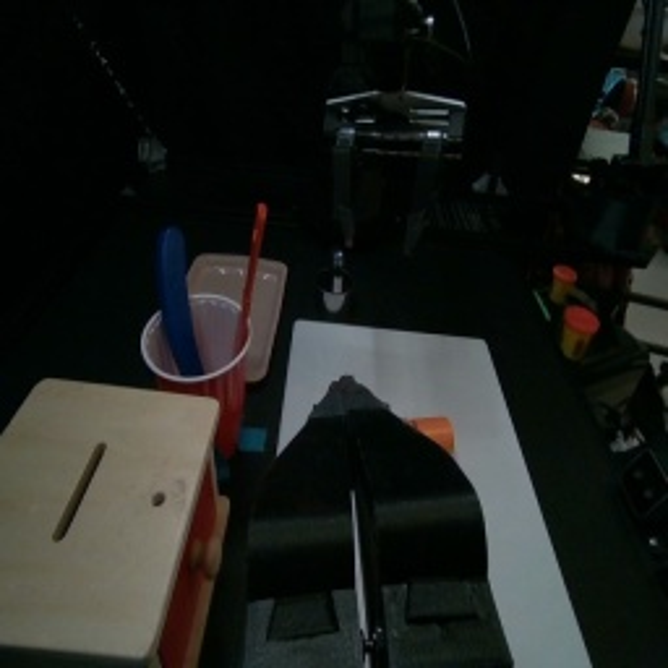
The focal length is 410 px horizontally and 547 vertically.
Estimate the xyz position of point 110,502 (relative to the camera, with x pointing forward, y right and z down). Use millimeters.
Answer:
(256, -142, 78)

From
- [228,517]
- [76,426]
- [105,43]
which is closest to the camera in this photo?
[76,426]

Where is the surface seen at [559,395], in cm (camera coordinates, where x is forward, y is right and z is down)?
(51.9, 28.6, 5.6)

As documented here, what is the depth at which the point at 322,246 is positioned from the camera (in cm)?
71.0

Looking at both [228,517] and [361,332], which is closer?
[228,517]

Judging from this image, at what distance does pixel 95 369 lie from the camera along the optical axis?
1.634 ft

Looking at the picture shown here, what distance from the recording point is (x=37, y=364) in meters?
0.499

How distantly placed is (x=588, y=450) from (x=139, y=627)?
0.468m

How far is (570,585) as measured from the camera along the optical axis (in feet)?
1.195

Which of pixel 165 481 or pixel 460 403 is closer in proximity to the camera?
pixel 165 481

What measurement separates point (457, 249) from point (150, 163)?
2.142 feet

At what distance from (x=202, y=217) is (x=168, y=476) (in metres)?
0.544

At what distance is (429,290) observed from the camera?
2.116 ft

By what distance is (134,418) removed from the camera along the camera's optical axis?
0.300 m

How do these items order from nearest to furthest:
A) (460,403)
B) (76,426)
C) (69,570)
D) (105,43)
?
(69,570), (76,426), (460,403), (105,43)

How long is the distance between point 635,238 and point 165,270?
0.805m

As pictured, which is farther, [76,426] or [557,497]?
[557,497]

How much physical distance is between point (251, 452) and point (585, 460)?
37.1 centimetres

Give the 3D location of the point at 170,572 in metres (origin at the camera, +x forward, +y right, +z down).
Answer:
(0.233, -0.095, 0.102)

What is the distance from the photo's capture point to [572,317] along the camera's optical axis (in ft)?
2.795

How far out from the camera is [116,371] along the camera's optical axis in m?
0.499

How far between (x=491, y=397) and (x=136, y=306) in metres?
0.490

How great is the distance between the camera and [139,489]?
10.39 inches
